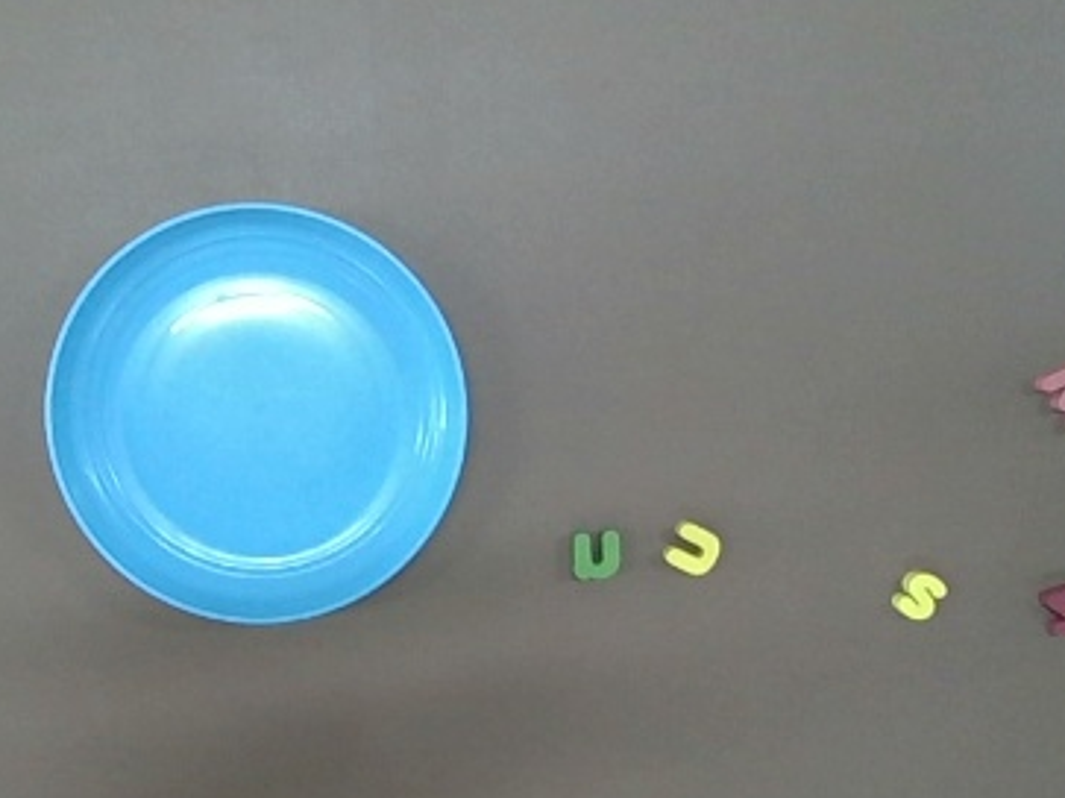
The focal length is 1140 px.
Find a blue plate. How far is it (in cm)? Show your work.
Position in the image: (256, 397)
Endpoints: (107, 264), (404, 561)
Span in the image = √((404 − 107)² + (561 − 264)²) = 420 px
True span ≈ 19.6 cm
Distance = focal length × true span / span in the image = 1140 × 19.6 / 420 = 53.2 cm
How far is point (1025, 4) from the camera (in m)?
0.54
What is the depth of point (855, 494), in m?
0.57
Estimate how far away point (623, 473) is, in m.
0.57
